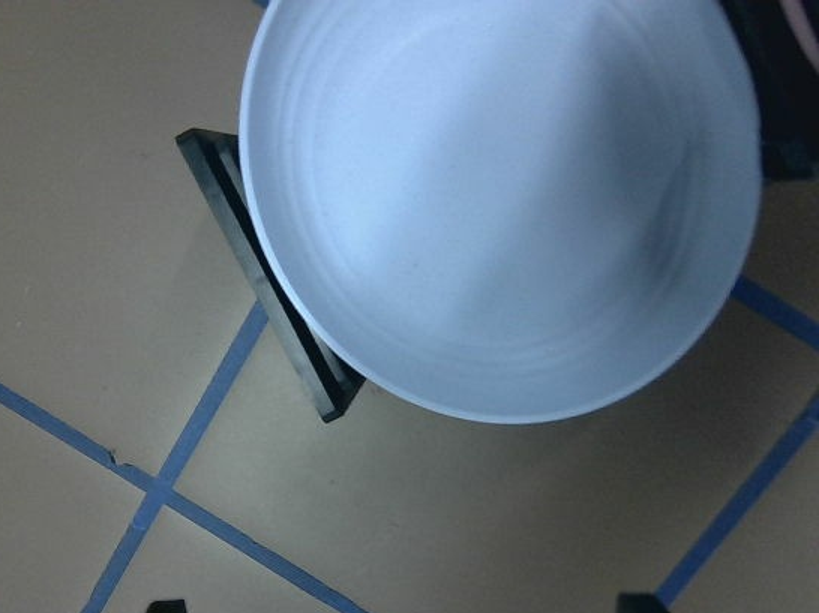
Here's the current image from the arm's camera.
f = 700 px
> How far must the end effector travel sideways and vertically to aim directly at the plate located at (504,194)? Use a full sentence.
To face the plate head-on, the hand should translate 5.6 cm right and 11.3 cm up.
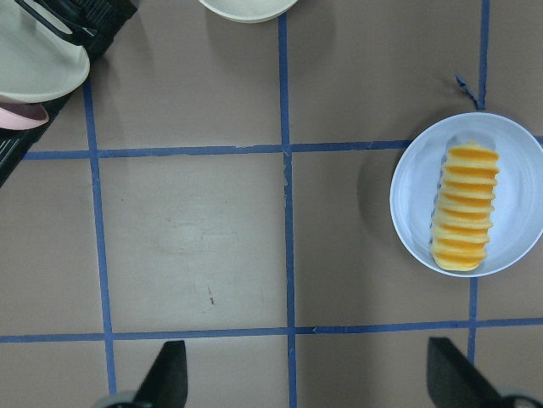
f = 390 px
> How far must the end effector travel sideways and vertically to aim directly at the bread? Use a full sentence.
To face the bread head-on, the hand should translate 20.3 cm right and 0.8 cm up.
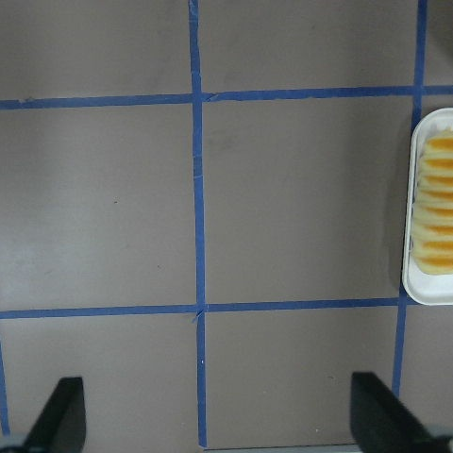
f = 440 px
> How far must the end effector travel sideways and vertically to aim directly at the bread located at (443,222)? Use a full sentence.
To face the bread located at (443,222) head-on, the hand should translate 25.7 cm right and 2.9 cm up.
